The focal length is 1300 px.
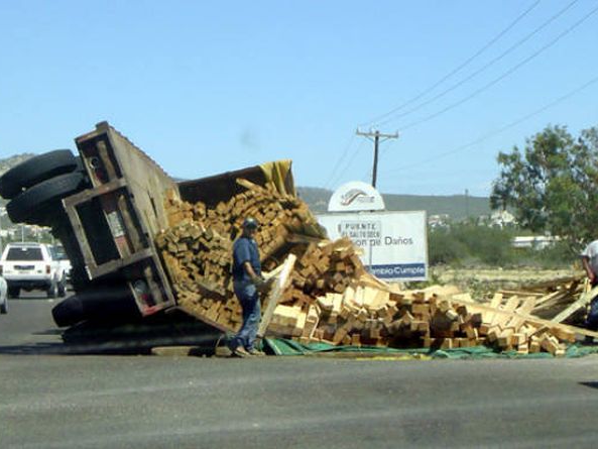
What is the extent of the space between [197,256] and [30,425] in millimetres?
6901

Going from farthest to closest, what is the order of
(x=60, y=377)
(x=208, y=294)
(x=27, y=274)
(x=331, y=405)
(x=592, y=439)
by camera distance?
(x=27, y=274) → (x=208, y=294) → (x=60, y=377) → (x=331, y=405) → (x=592, y=439)

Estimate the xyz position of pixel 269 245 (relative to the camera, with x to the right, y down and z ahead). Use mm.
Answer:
(-403, 292, 17841)

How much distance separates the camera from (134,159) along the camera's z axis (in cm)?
1741

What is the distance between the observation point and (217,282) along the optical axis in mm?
16962

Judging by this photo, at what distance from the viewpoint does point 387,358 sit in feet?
51.6

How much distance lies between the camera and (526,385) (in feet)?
41.0

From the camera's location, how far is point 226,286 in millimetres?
16900

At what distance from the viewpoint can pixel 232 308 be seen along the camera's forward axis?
16.8 meters

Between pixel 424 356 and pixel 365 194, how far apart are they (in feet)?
39.6

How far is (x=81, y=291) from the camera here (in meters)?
18.2

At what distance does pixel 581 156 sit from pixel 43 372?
171 ft

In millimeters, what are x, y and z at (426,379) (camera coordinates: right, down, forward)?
(1278, 1562, 13048)

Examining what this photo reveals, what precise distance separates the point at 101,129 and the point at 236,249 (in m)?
2.24

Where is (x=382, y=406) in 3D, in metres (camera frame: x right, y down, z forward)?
(0.72, 1.56, 11.18)

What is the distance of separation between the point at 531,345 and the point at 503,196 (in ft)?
186

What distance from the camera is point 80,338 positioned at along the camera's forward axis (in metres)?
18.0

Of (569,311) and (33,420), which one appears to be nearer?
(33,420)

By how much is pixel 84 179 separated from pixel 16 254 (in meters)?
29.0

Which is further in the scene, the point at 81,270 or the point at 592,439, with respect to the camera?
the point at 81,270

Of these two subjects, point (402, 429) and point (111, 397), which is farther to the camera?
point (111, 397)

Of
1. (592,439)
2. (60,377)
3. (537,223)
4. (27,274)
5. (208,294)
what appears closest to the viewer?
(592,439)

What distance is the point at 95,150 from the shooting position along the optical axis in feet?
53.0
